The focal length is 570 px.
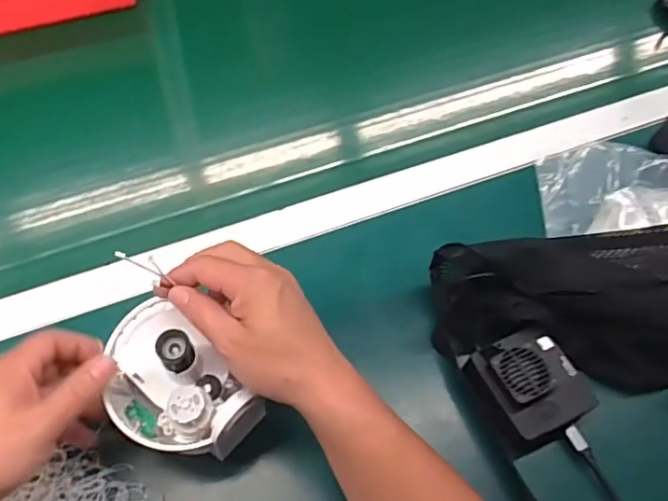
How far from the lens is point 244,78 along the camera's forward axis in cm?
101.2

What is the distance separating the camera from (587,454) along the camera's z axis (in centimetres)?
46.2

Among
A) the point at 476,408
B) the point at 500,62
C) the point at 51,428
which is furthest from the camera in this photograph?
the point at 500,62

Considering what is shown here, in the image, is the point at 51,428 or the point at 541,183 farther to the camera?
the point at 541,183

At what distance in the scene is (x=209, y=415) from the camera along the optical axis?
1.255 ft

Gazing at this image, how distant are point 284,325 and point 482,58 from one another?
68.3cm

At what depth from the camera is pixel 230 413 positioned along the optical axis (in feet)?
1.237

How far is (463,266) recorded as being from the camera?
489mm

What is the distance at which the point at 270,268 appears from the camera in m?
0.386

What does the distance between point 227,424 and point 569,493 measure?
0.270 meters

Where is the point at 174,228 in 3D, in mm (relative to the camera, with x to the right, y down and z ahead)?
(-169, -24, 589)

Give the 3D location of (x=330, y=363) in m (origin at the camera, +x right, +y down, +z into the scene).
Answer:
(-0.003, 0.071, 0.363)

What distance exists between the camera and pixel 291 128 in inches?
42.83

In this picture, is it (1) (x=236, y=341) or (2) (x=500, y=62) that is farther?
(2) (x=500, y=62)

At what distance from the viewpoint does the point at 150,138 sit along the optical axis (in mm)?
1012

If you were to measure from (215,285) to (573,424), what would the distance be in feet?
1.010

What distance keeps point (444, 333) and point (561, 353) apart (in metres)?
0.092

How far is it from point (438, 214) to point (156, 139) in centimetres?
63.1

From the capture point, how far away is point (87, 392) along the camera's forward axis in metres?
0.366

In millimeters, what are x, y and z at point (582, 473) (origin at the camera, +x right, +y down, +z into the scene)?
(190, 172, 461)

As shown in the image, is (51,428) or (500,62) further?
(500,62)

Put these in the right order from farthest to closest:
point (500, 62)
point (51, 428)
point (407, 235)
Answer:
point (500, 62) → point (407, 235) → point (51, 428)

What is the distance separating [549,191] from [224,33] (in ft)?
2.004
